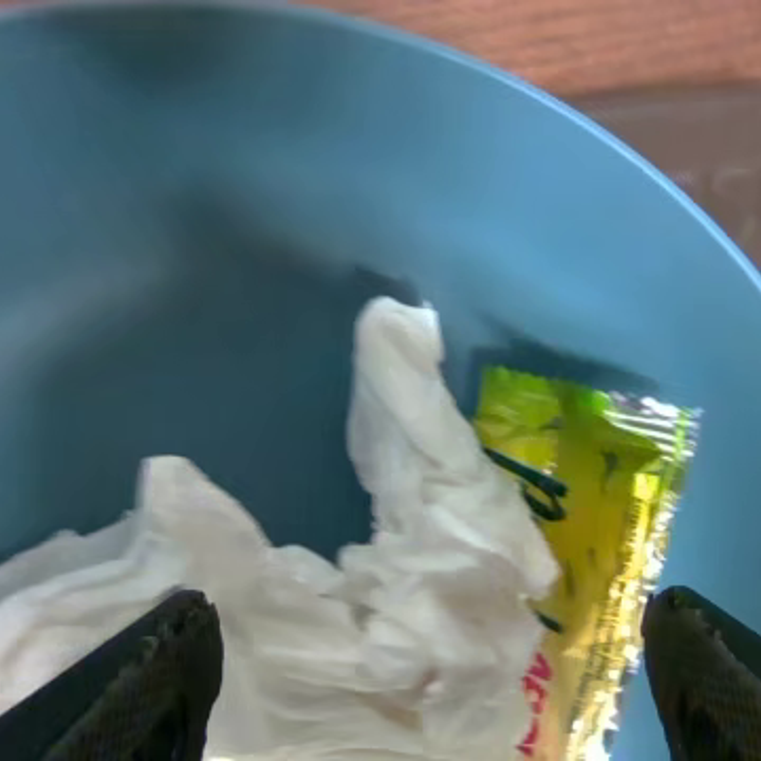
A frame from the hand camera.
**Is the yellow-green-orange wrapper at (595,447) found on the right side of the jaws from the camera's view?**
yes

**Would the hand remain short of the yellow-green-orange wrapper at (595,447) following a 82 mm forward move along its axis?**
no

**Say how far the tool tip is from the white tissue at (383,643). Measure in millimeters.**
about 19 mm

